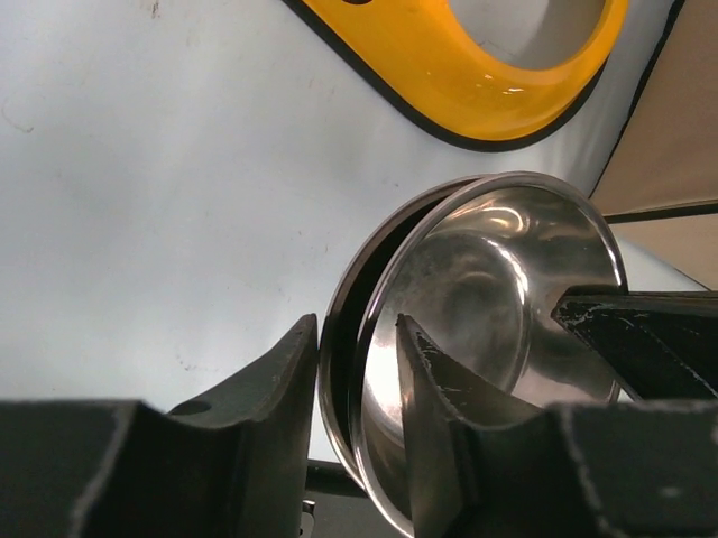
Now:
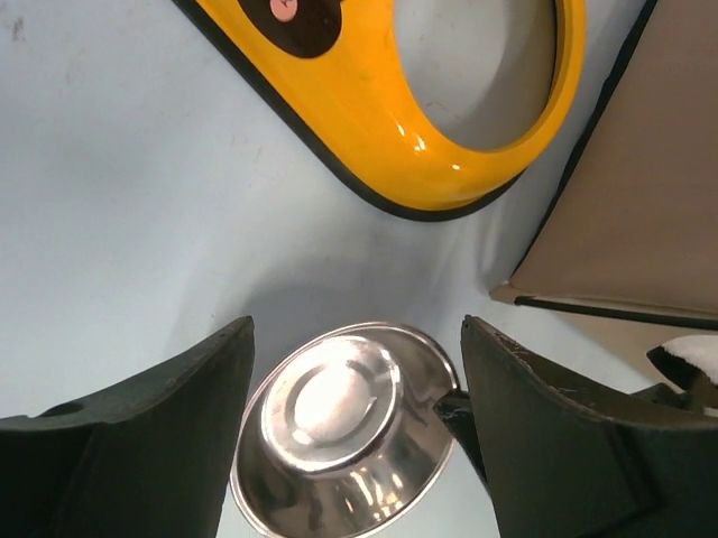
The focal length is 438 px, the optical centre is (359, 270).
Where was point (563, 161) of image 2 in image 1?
[633, 90]
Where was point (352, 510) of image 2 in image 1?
hidden
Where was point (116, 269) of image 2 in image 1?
[224, 192]
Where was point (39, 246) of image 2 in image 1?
[170, 172]
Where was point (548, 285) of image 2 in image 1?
[621, 202]
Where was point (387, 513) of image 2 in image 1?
hidden
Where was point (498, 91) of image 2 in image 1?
[552, 25]
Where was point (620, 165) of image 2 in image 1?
[694, 74]
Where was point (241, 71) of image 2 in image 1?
[313, 26]
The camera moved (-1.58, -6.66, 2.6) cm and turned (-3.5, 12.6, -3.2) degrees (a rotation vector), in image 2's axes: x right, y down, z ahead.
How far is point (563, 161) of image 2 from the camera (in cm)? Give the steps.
In image 1: (633, 90)
Lens distortion: small
Without the rotation = (633, 90) rotated by (3.5, -12.6, 3.2) degrees = (527, 91)
Parallax in y = 91 − 161 = -70 px
Pixels from centre = 91 − 270 = -179 px
Depth = (focal length × move down − pixels from centre × move ahead) ÷ parallax = (438 × (-6.66) − (-179) × 2.6) ÷ (-70) = (-2917.08 − (-465.4)) ÷ (-70) = -2451.68 ÷ (-70) = 35.0 cm
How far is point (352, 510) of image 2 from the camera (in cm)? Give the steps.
In image 1: hidden, so can't triangulate
Depth by eye ≈ 26.9 cm
